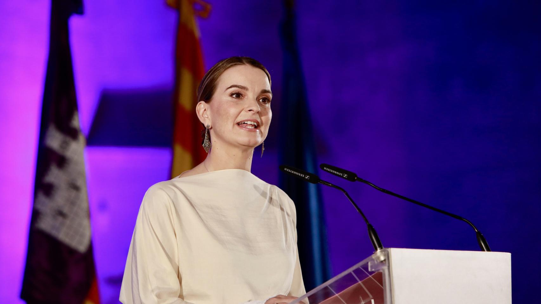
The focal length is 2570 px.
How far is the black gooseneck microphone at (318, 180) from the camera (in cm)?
453.9
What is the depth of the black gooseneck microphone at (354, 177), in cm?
449.5
